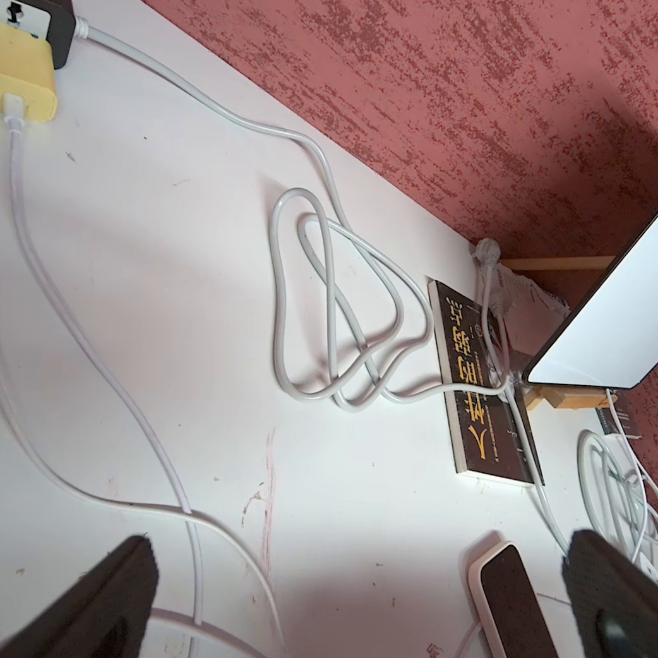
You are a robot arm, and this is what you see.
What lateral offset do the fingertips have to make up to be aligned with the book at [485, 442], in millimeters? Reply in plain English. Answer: Measured sideways from the fingers, the position of the book at [485, 442] is 127 mm right.
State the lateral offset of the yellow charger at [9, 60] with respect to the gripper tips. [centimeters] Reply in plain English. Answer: Centering the tool tip on the yellow charger at [9, 60] calls for a sideways translation of 20.6 cm left.
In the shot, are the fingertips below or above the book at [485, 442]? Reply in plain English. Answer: In the shot, the fingertips are below the book at [485, 442].
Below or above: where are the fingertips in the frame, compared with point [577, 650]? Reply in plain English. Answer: The fingertips appear above point [577, 650] in the frame.
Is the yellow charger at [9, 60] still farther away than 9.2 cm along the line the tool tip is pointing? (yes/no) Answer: yes
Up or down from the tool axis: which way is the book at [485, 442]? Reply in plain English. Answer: In the end effector's frame, pointing straight at the book at [485, 442] requires the gripper to move down.
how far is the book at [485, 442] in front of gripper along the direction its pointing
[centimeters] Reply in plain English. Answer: Along where the gripper points, the separation between its tips and the book at [485, 442] is 26.9 cm.
